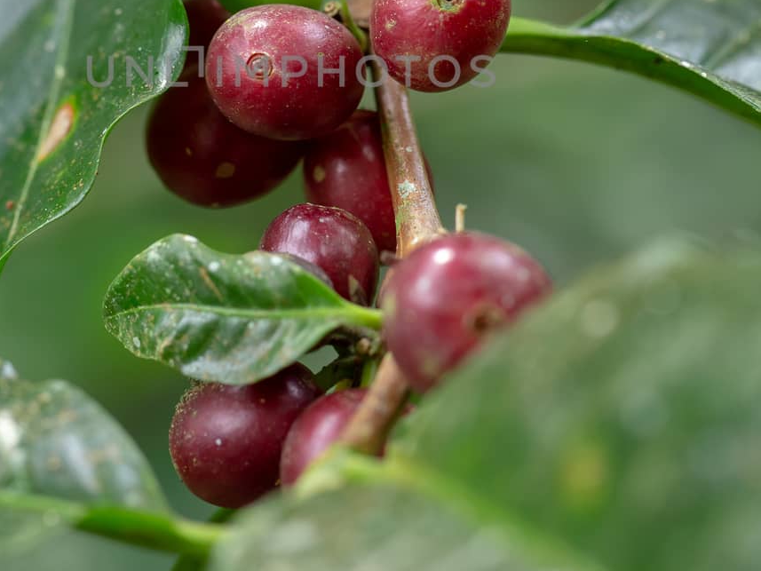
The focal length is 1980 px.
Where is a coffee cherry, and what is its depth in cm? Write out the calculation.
Location: (455, 300)
Edges: (389, 348), (523, 250)
Apparent size = √((523 - 389)² + (348 - 250)²) = 166 px
Physical size ≈ 1.3 cm
Distance from the camera = focal length × physical size / apparent size = 1980 × 1.3 / 166 = 15.5 cm
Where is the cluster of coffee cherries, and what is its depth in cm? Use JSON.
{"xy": [317, 57], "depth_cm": 17.9}
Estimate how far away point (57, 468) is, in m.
0.166
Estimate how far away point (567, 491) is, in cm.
13.8
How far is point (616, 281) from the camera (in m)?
0.145
